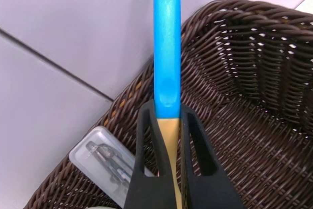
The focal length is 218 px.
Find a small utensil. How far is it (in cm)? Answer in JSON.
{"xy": [166, 52], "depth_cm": 11.8}
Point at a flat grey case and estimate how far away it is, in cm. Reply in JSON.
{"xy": [102, 158], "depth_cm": 17.2}
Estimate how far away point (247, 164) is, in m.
0.211
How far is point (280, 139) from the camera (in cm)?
20.4
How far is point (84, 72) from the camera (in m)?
0.163
